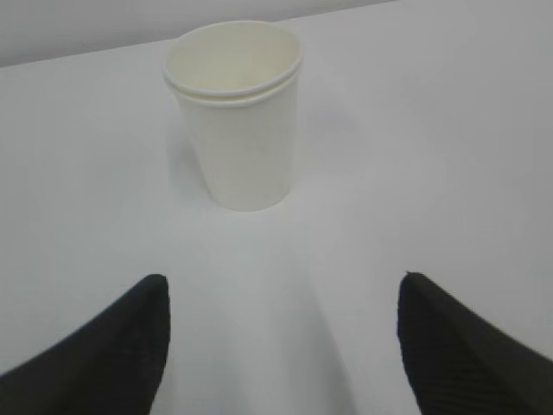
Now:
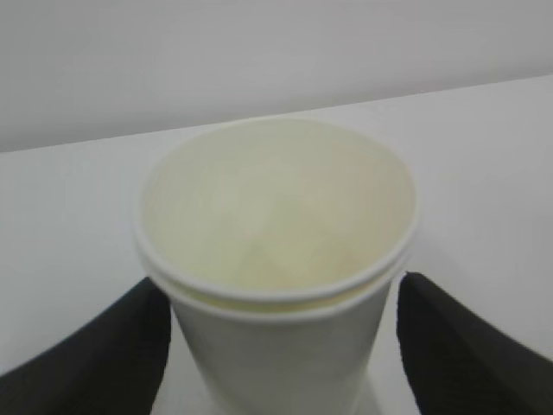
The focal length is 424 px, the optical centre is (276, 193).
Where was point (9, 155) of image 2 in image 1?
[39, 68]
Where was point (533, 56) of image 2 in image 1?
out of view
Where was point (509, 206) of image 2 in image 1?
[388, 85]
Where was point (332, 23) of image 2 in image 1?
out of view
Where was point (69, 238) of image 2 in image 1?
[98, 117]
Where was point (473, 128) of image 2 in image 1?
[381, 36]
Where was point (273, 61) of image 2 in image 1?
out of view
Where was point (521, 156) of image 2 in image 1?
[407, 54]
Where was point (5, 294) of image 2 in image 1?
[66, 148]
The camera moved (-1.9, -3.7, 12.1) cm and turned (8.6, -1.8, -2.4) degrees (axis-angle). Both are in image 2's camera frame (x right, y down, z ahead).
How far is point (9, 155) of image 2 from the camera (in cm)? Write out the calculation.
Same point in image 1: (39, 68)
Lens distortion: small
Corrected for the turn = (39, 68) rotated by (-8.6, 1.8, 2.4) degrees = (67, 127)
Disparity in x = 67 - 9 = 58 px
Pixels from centre = 67 - 276 = -209 px
Depth = (focal length * move right - pixels from centre * move ahead) / disparity = (424 * (-1.9) - (-209) * 12.1) / 58 = (-805.6 - (-2528.9)) / 58 = 1723.3 / 58 = 29.7 cm
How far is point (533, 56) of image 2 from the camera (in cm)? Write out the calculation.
Same point in image 1: out of view, so can't triangulate
Depth ≈ 38.2 cm
